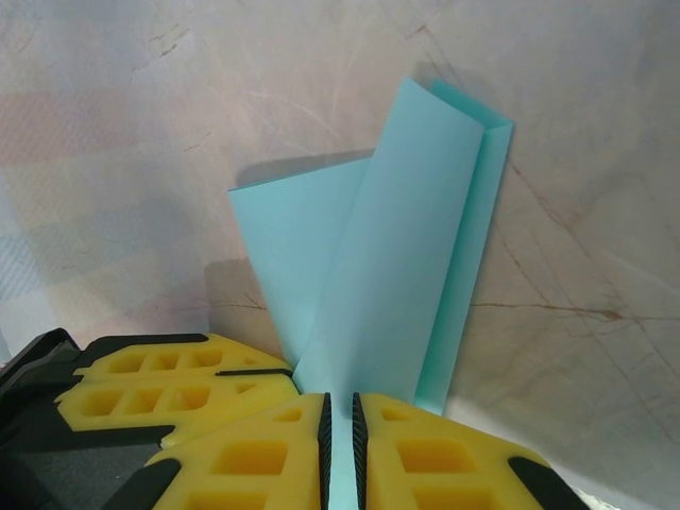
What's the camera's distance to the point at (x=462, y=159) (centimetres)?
Depth: 7.3 cm.
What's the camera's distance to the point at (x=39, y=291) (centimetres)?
Depth: 31.9 cm.
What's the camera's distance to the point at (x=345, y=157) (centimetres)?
Depth: 9.2 cm.
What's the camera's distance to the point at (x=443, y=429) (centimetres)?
Depth: 7.1 cm.
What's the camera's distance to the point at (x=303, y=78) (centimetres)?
Depth: 9.2 cm.
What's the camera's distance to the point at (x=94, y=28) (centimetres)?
Depth: 13.9 cm.
